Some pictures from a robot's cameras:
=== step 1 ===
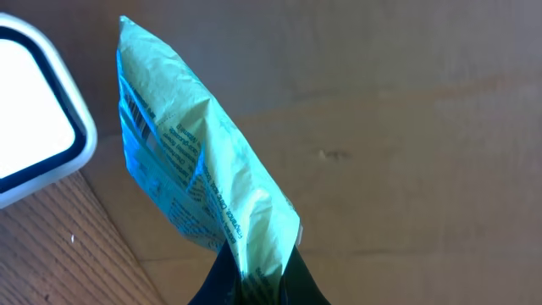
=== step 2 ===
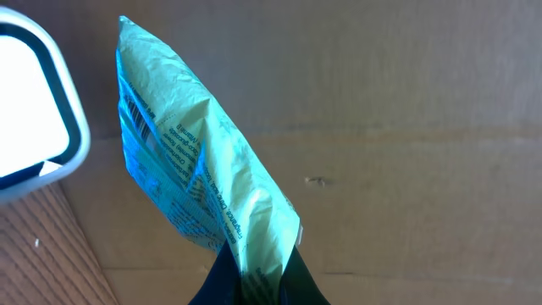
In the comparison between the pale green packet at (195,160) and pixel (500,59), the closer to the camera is the pale green packet at (195,160).
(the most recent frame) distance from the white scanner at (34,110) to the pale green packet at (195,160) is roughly 11.5 centimeters
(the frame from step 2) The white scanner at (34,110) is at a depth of 13.7 centimeters.
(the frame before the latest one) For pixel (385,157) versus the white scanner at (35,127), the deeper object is pixel (385,157).
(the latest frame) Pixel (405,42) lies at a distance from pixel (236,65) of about 10.6 centimeters.
